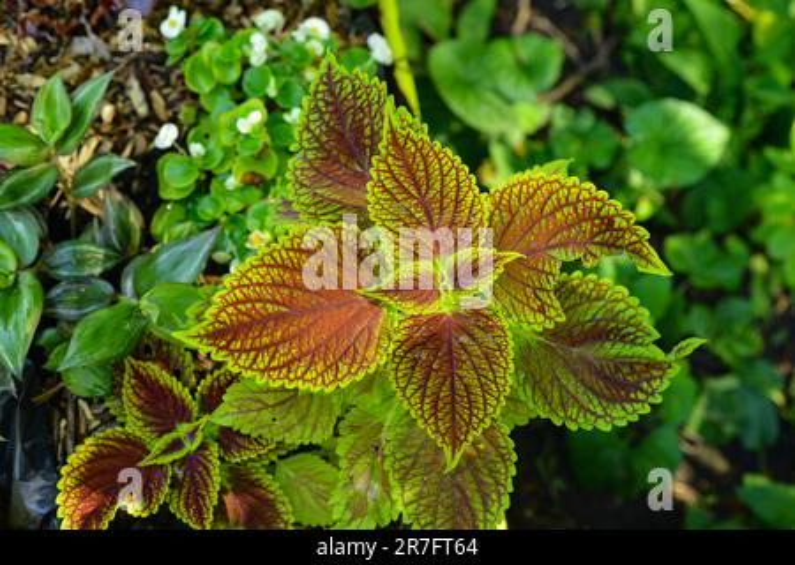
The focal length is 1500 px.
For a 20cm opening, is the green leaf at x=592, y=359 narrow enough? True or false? True.
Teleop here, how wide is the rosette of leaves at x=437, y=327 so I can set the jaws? 22.0cm.
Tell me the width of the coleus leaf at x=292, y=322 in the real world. 8.7cm.
